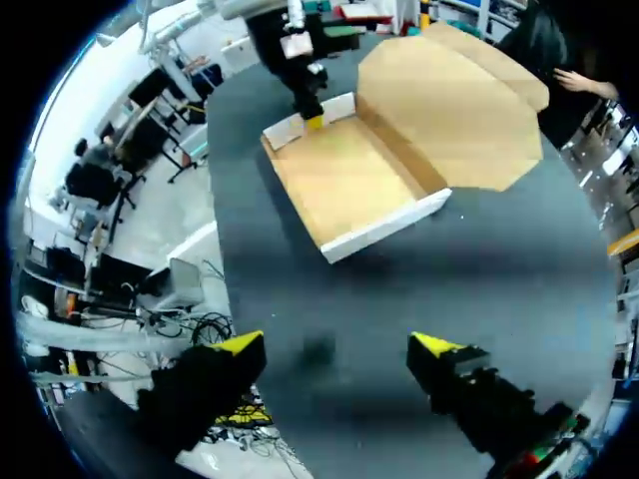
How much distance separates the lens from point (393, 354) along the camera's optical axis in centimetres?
18.7

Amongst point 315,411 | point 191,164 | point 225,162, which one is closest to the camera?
point 315,411

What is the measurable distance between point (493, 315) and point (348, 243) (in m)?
0.184

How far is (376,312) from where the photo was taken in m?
0.201

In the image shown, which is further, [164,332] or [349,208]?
[164,332]

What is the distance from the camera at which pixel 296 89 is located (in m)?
0.190

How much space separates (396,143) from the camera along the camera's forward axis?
22.8cm

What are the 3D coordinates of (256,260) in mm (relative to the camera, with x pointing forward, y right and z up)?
(236, -92, -6)

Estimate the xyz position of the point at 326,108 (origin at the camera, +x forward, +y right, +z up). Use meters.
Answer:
(0.252, -0.010, 0.217)

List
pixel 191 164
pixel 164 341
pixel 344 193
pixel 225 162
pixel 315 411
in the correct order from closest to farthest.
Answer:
pixel 315 411, pixel 344 193, pixel 225 162, pixel 164 341, pixel 191 164

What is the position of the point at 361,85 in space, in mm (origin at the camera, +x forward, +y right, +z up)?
(226, 41, 246)

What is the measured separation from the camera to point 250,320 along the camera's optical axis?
8.60 inches

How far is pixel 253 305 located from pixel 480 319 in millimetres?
257

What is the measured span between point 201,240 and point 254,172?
1.174m

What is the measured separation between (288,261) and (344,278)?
6.6 centimetres

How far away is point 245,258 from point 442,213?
24.3 cm

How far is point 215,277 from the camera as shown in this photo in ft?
3.197

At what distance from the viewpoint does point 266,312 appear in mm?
218

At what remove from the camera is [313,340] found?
0.665 ft

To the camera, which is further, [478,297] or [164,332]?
[164,332]

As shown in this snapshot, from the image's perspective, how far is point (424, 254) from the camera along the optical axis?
20.9cm

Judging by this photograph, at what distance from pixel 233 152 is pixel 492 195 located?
41.0 centimetres

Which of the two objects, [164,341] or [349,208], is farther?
[164,341]
